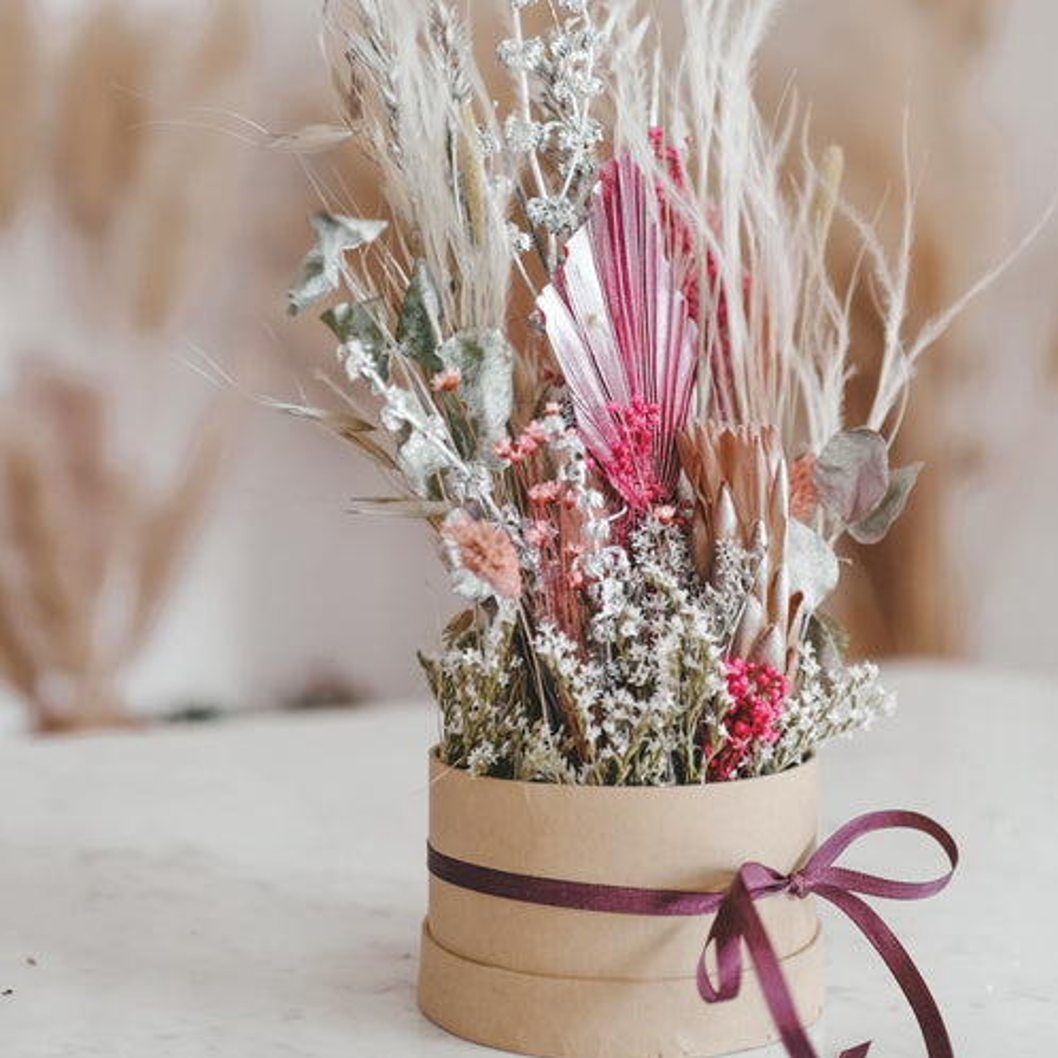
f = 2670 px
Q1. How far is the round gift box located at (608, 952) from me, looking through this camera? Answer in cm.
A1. 82.0 centimetres

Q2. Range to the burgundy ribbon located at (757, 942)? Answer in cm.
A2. 78.9 centimetres

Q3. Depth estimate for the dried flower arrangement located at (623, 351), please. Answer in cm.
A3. 83.2 centimetres

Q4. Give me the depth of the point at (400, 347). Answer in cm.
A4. 81.6 centimetres

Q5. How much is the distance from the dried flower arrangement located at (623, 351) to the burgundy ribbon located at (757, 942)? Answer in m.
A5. 0.187 metres

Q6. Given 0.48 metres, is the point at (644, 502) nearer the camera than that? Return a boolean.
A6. false

